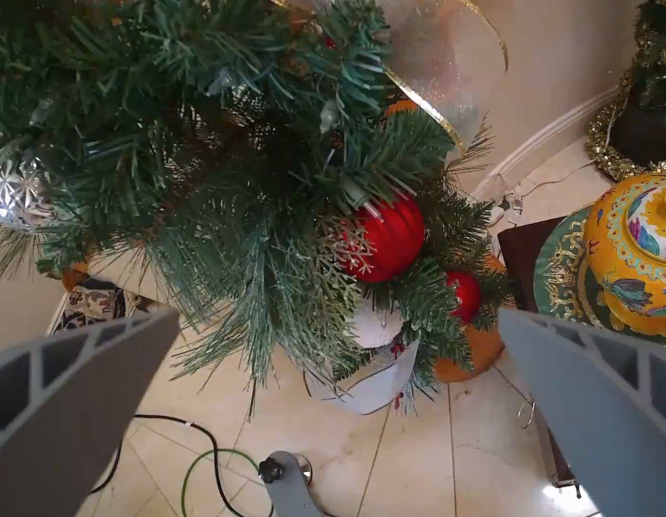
Estimate how far from the lens the point at (506, 169) is. Answer in feet.
4.5 feet
Depth to the point at (180, 406), please. Answer in feet.
5.0 feet
Does the point at (569, 228) appear closer to the camera than the point at (196, 389) in this picture? Write 1 for yes and 0 for no.
1
Please report the distance between the lens and the point at (497, 380). Answer in feet.
4.0 feet
What's the distance to the point at (164, 331) from the camera position, in feet?
0.3 feet
